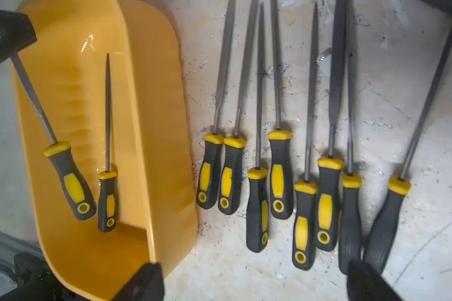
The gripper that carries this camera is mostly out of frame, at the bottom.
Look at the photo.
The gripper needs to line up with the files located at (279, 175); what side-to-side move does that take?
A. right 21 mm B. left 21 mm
A
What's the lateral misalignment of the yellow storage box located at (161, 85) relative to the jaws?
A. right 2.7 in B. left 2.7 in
B
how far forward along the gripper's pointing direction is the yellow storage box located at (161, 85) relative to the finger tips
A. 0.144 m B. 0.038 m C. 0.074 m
A
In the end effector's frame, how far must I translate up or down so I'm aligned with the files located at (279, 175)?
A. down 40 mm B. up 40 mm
A
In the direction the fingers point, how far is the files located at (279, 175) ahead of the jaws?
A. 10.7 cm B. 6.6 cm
A
